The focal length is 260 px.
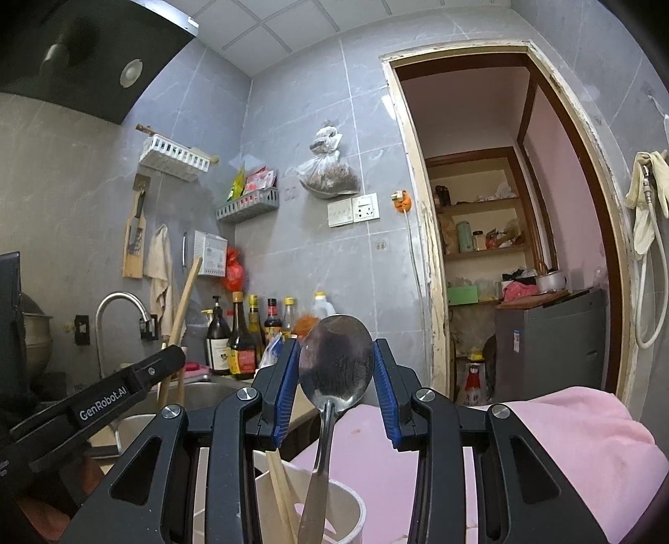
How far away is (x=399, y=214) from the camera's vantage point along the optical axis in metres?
0.738

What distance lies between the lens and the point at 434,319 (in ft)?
2.236

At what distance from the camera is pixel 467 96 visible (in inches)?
52.66

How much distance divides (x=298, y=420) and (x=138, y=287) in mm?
619

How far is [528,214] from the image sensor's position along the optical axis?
1.480 meters

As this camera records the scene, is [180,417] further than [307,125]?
No

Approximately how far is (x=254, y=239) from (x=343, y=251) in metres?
0.398

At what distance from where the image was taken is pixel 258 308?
948 mm

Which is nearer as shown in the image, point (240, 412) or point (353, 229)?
point (240, 412)

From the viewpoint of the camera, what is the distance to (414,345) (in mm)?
693

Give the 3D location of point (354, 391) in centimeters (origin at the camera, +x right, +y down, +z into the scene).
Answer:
(1.1, 5.2, 11.0)

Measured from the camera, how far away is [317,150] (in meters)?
0.792

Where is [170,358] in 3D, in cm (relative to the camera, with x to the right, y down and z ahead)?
(-11.4, 5.6, 15.0)

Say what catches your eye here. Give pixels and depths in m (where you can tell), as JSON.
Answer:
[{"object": "shiny steel spoon", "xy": [335, 360], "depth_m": 0.112}, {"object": "round white plastic holder cup", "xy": [335, 509]}]

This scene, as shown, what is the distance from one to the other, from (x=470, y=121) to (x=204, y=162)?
2.034 m

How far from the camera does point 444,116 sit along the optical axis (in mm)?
1618

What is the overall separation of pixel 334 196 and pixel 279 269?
0.325m

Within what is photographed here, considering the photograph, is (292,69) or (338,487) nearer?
(338,487)
